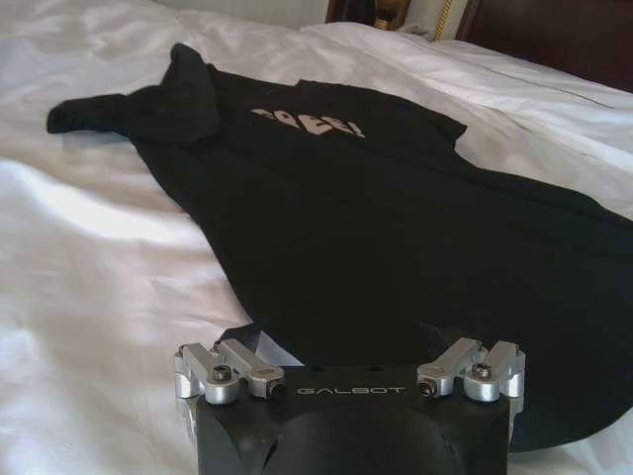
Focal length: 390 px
Query: What's the distance from my viewpoint to the spot at pixel (520, 315)?
Result: 303 mm
Query: What's the distance from my viewpoint to the spot at pixel (363, 63)?
Result: 1048 mm
Query: What's the distance from my viewpoint to the spot at pixel (83, 428)?
Result: 169 mm
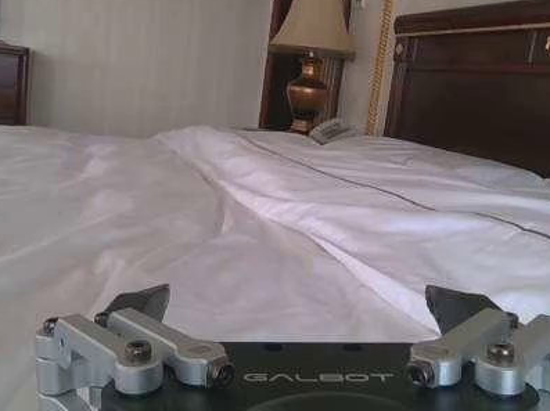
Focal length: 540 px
Query: What's the distance from my viewpoint to the spot at pixel (56, 295)?
Result: 536 mm
Query: What's the distance from my viewpoint to the spot at pixel (263, 90)?
Result: 3867 mm
Query: What's the distance from my viewpoint to the spot at pixel (284, 111)?
Result: 3886 mm
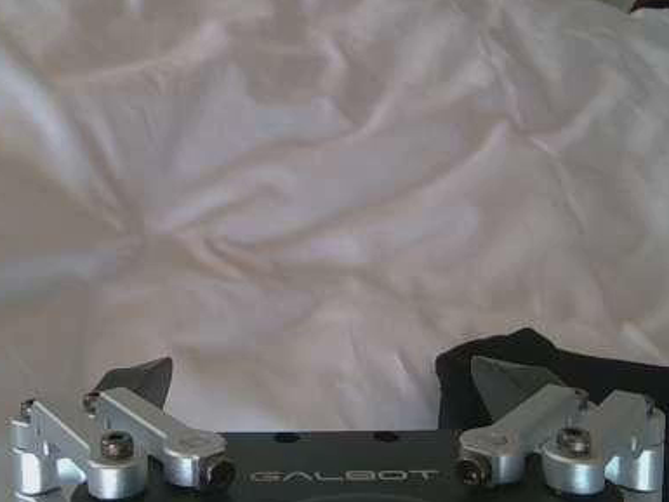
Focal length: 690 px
Query: What's the distance from my viewpoint to the spot at pixel (628, 165)?
Result: 661 mm
Query: What's the distance from my viewpoint to the spot at pixel (25, 143)?
Result: 333 mm
Query: What's the distance from my viewpoint to the spot at pixel (388, 409)?
Result: 304 mm
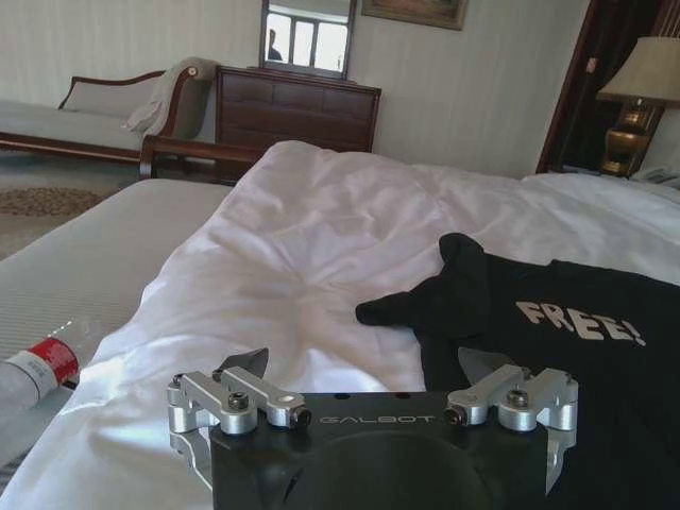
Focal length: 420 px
Query: What's the distance from my viewpoint to the spot at pixel (265, 74)?
Result: 2882 mm
Query: What's the distance from my viewpoint to the spot at pixel (183, 230)?
Result: 1138 mm
Query: What's the distance from my viewpoint to the spot at pixel (499, 134)?
Result: 3598 mm
